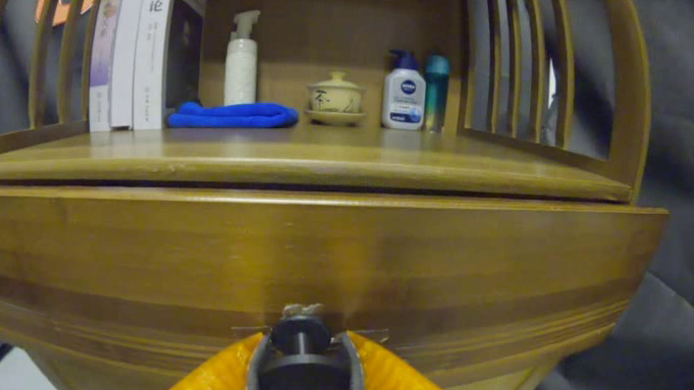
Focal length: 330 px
Calculate the distance from pixel [162, 49] to the white pump bottle at [242, 59]. [m] 0.131
In this image, which is closer: the folded blue cloth at [233, 114] or the lidded teacup at [335, 98]? folded blue cloth
depth from camera for the white pump bottle at [242, 59]
[m] 0.398
What's the range from the camera to pixel [162, 49] (m)? 0.283
Identify whichever of pixel [376, 170] and pixel [194, 57] lies farther from the camera. pixel [194, 57]
Camera distance of pixel [496, 141] (m)? 0.400
How far is pixel [200, 307] from where the picture was taken (m)? 0.135
